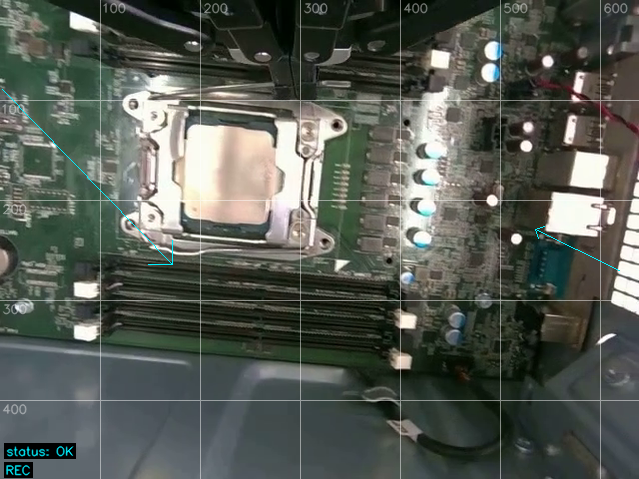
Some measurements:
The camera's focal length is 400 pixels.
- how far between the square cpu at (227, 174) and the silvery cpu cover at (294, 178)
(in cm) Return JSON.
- {"estimate_cm": 3.0}
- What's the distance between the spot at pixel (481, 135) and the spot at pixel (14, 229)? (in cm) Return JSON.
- {"estimate_cm": 22.8}
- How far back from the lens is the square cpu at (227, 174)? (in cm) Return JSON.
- {"estimate_cm": 17.9}
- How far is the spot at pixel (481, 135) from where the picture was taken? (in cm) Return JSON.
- {"estimate_cm": 18.5}
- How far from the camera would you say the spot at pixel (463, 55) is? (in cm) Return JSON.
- {"estimate_cm": 17.9}
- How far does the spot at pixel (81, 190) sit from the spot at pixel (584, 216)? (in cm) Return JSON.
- {"estimate_cm": 22.5}
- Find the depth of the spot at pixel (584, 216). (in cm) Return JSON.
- {"estimate_cm": 16.1}
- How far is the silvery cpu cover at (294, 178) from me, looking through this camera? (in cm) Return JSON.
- {"estimate_cm": 18.1}
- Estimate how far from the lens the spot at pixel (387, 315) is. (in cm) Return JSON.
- {"estimate_cm": 18.8}
